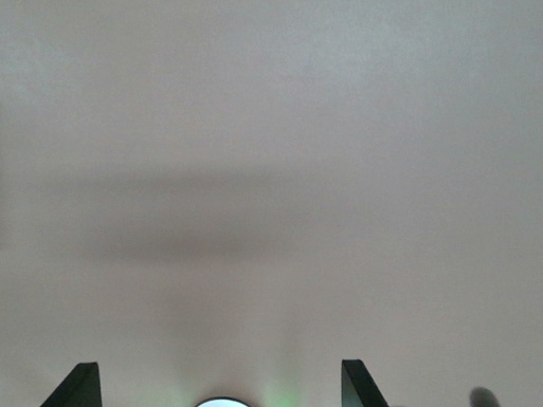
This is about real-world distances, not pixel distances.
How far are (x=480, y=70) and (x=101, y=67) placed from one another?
1.735 feet

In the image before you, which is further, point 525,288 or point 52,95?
point 525,288

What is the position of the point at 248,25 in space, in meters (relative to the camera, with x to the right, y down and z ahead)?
(-0.033, -0.243, 0.568)

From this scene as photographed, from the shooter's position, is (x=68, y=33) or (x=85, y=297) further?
(x=85, y=297)

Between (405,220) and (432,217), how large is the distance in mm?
38

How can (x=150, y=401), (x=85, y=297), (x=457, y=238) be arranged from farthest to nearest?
(x=150, y=401) > (x=85, y=297) > (x=457, y=238)

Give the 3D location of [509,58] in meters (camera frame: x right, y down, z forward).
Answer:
(0.316, -0.192, 0.566)

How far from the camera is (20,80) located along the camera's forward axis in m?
0.595

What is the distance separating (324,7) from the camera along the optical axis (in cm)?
55.9

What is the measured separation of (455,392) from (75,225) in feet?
2.262

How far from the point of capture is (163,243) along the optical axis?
64.8cm

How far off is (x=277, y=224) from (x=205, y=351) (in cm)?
26.1

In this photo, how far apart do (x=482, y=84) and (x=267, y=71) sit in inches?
11.52

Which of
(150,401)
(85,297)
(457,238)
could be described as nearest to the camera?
(457,238)

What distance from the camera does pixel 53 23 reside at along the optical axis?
575 millimetres

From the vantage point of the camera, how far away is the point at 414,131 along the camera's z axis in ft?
1.946

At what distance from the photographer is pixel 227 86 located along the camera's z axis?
588mm

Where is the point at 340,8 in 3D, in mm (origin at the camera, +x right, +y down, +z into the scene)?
(91, -259, 559)

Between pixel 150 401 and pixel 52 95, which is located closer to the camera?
pixel 52 95

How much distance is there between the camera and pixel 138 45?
1.899 ft

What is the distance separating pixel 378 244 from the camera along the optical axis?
634 millimetres

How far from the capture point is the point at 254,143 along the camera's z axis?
23.81 inches

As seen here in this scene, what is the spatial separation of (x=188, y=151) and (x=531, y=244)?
1.737ft
